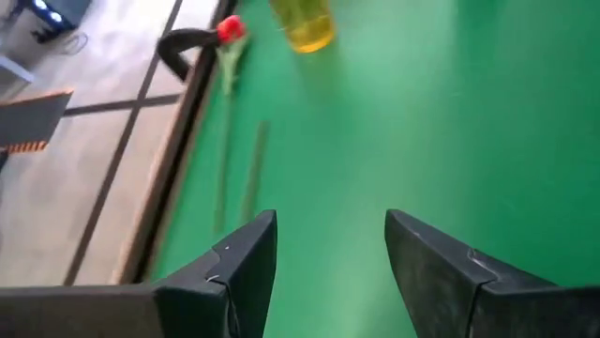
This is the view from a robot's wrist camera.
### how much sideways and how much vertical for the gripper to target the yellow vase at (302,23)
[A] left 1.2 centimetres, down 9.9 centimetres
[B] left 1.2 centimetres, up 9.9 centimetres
B

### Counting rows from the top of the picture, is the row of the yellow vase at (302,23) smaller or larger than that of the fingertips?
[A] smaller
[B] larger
A

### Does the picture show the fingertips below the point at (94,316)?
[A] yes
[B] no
B

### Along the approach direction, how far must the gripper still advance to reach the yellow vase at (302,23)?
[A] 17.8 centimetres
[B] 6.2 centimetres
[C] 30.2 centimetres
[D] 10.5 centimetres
C

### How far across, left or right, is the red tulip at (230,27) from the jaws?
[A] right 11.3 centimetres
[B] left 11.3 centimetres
B

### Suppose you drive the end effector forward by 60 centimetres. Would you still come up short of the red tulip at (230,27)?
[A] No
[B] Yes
A

